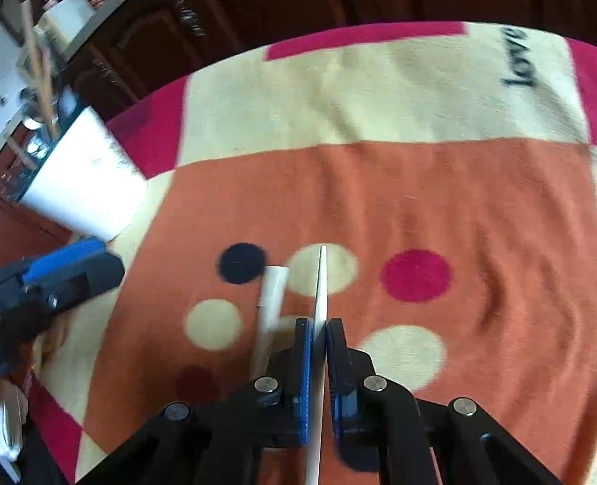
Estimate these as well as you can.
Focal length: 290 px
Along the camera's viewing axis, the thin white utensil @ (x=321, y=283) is 133 millimetres out.
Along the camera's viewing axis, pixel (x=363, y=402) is 72 millimetres out.
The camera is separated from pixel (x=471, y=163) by 142 millimetres.
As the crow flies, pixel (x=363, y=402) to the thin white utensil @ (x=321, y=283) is 67 millimetres.
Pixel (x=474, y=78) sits 141 millimetres from the camera.
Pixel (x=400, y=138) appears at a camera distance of 167 millimetres.
